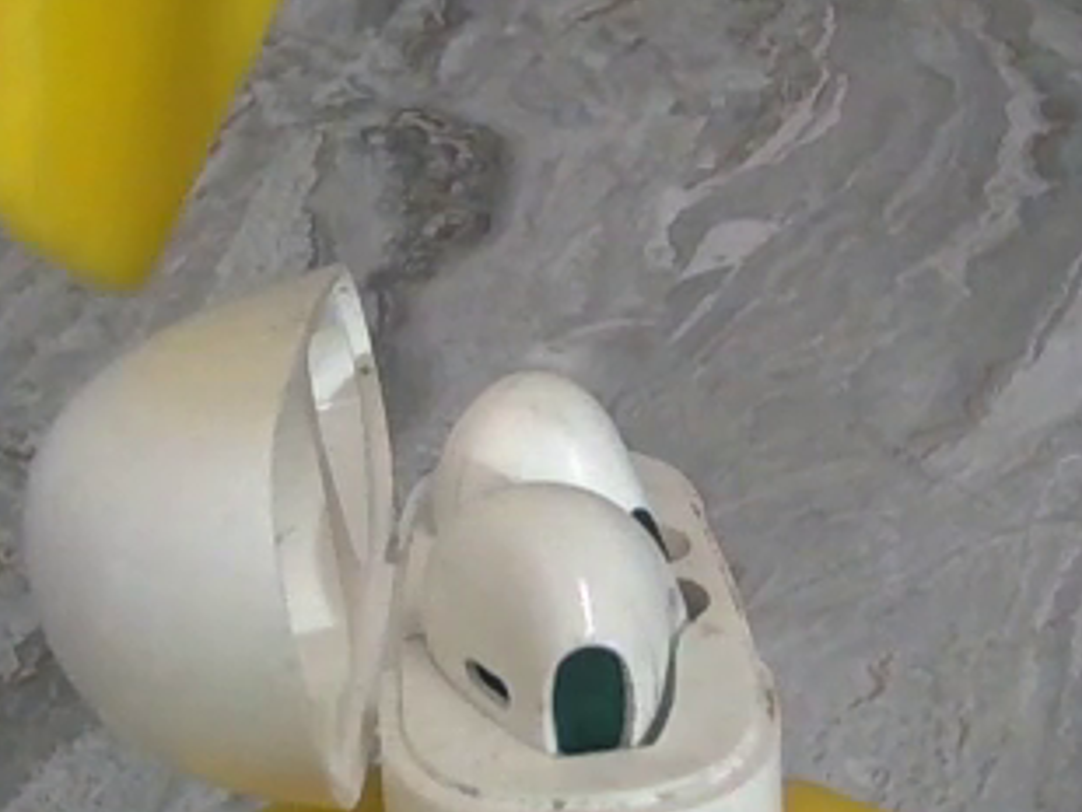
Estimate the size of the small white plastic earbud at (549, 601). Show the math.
Actual size ≈ 1.3 cm
Edges: (522, 740), (573, 486)
Size in pixels = √((573 − 522)² + (740 − 486)²) = 259 px
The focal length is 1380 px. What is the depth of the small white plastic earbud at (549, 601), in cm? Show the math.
Depth = focal length × actual size ÷ size in pixels = 1380 × 1.3 ÷ 259 = 6.9 cm
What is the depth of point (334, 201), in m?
0.501
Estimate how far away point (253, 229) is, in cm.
49.8
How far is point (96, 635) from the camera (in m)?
0.065
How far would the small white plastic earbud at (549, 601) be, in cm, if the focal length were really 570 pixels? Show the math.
Depth = focal length × actual size ÷ size in pixels = 570 × 1.3 ÷ 259 = 2.9 cm
